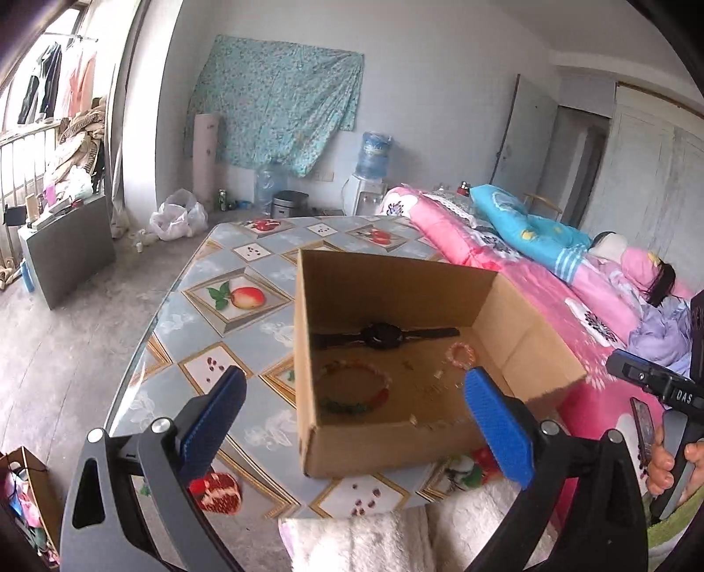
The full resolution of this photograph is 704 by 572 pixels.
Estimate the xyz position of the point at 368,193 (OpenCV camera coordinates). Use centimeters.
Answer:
(12.8, -83.4, 207.7)

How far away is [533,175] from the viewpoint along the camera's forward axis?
2.33m

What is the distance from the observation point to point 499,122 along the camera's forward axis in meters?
1.98

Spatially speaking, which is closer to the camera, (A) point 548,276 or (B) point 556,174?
(A) point 548,276

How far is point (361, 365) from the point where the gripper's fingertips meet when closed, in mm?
197

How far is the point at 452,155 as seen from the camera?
2.14 metres

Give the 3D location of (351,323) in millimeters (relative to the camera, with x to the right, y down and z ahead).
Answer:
(-1, 37, 376)

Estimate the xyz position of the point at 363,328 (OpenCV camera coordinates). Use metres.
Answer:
(0.015, 0.044, 0.381)

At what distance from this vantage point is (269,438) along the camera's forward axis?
8.96 inches

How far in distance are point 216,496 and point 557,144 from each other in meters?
3.74

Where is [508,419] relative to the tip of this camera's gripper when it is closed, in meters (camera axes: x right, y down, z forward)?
(0.050, 0.004, -0.061)

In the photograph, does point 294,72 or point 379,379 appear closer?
point 379,379

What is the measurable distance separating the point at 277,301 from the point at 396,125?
216.0 centimetres

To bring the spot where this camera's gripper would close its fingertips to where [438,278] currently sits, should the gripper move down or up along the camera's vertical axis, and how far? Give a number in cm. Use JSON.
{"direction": "up", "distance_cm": 6.1}

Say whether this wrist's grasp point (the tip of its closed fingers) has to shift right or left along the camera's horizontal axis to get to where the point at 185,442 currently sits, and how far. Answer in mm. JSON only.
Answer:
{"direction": "left", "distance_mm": 48}

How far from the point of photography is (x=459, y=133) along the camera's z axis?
201.5 cm

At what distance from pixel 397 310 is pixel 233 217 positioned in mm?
1833

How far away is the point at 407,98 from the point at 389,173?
0.71m

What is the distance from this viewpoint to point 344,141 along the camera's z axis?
196.1cm

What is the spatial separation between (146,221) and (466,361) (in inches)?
77.95

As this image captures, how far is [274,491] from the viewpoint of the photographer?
0.603 feet

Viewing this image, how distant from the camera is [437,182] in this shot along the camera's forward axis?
7.485 ft

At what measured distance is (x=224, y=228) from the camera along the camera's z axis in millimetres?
572

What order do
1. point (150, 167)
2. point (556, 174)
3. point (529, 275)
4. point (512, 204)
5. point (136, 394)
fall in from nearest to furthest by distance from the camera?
1. point (136, 394)
2. point (529, 275)
3. point (512, 204)
4. point (150, 167)
5. point (556, 174)

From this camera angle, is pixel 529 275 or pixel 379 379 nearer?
pixel 379 379

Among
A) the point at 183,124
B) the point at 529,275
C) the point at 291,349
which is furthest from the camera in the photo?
the point at 183,124

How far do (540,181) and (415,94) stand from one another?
1.81 metres
